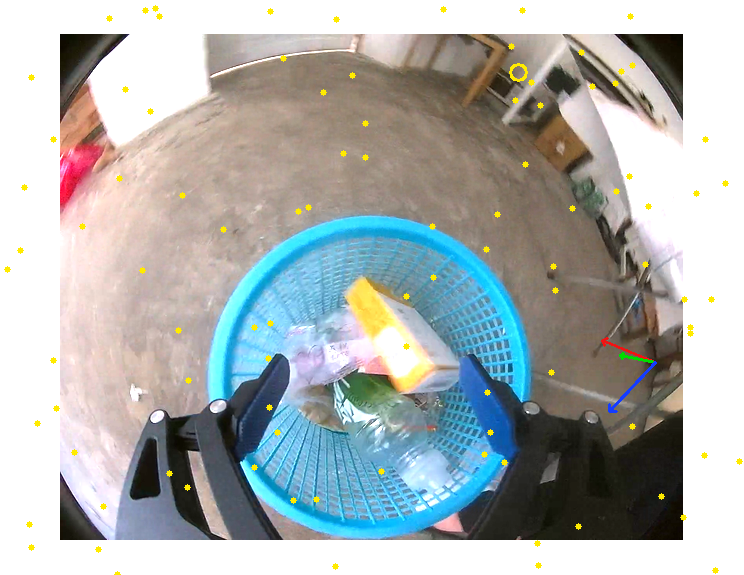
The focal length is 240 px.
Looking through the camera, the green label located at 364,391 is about 193 mm away.
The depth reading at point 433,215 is 475 mm.
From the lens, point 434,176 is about 522 mm away.
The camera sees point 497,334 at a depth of 197 mm.
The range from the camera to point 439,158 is 555 mm.
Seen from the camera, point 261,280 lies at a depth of 140 mm.
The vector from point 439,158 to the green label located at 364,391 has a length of 607 mm.
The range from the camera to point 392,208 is 452 mm.
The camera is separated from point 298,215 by 399 mm.
